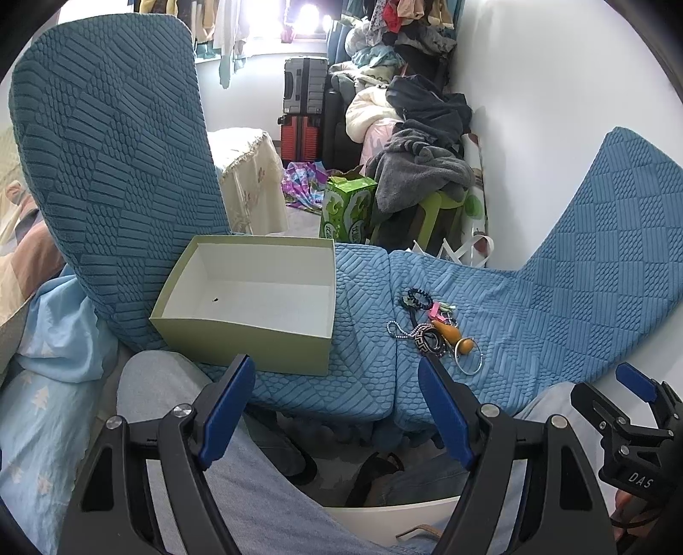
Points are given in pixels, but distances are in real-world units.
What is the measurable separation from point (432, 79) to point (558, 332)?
1422mm

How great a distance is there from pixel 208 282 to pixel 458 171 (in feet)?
2.454

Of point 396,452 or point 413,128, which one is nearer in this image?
point 396,452

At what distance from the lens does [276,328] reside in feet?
1.356

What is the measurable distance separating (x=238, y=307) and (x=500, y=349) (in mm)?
491

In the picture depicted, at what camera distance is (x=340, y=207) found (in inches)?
36.39

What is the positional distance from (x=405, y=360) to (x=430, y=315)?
0.345 ft

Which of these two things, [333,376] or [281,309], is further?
[281,309]

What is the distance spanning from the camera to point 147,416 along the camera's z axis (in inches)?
7.25

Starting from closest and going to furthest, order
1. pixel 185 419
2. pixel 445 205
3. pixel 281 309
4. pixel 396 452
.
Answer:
pixel 185 419 < pixel 281 309 < pixel 396 452 < pixel 445 205

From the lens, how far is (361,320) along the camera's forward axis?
436 millimetres

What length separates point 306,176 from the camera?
146.9 cm

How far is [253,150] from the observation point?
0.702 metres

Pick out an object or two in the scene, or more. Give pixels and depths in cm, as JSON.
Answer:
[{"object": "blue textured seat cover", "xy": [367, 384], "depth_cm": 35.7}, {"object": "green carton", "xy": [348, 209], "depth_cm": 94.2}, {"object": "empty pale-green box", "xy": [251, 299], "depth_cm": 44.7}]

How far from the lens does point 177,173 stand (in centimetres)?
33.7

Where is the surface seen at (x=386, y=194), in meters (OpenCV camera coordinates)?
(0.178, -0.316, 0.862)

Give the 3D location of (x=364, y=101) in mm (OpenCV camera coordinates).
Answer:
(153, -970, 1127)

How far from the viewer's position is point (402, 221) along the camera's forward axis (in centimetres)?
103.6
